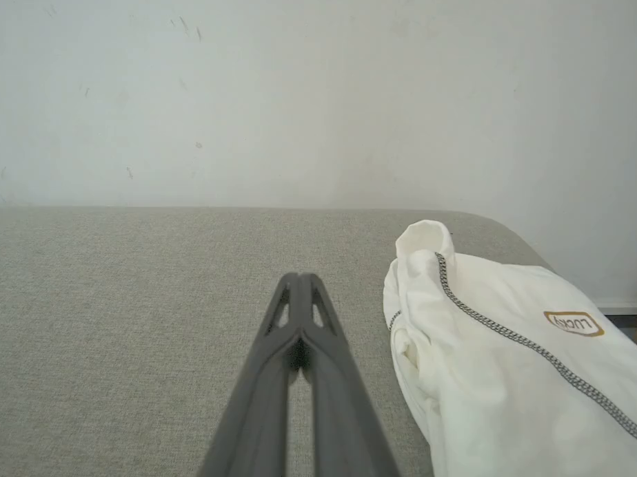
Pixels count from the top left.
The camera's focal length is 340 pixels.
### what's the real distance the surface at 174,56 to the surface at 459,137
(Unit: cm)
42.1

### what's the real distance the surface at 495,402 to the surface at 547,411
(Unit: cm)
3.2

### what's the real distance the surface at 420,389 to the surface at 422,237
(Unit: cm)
11.4

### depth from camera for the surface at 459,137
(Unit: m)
0.515

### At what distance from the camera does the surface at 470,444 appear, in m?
0.154

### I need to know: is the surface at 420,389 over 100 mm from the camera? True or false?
true

